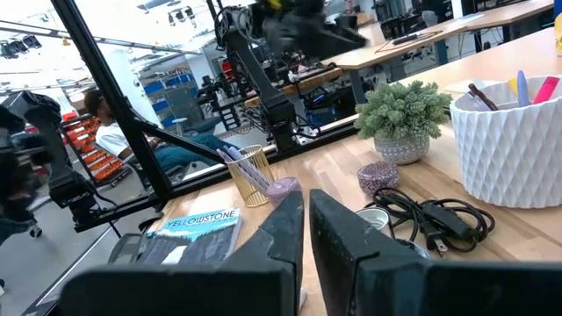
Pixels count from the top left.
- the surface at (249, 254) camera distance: 63mm
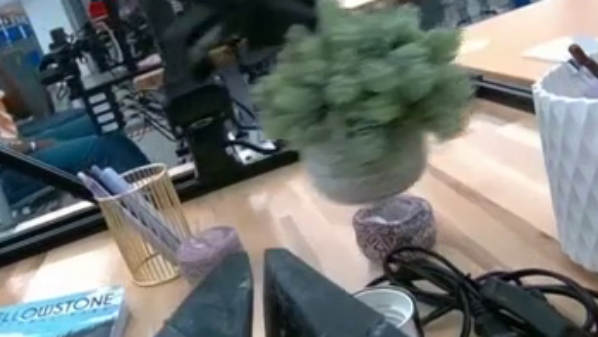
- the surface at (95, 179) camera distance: 549mm
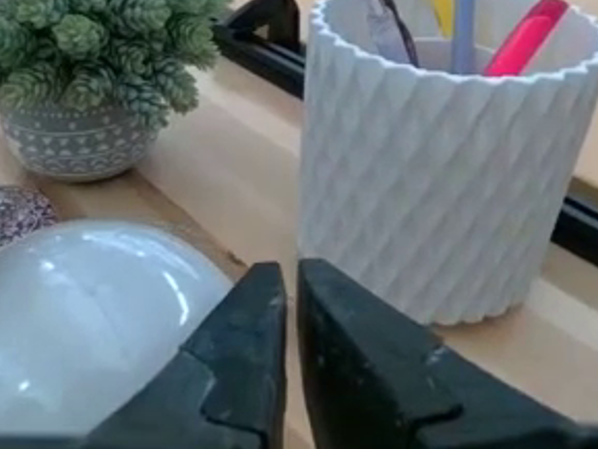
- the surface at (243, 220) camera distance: 352mm
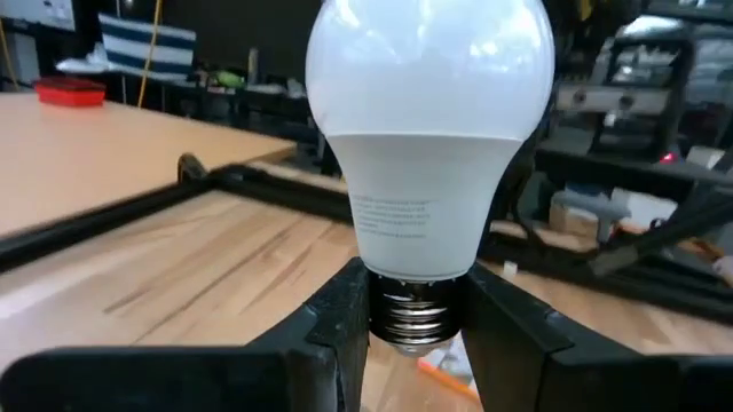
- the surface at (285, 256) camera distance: 390mm
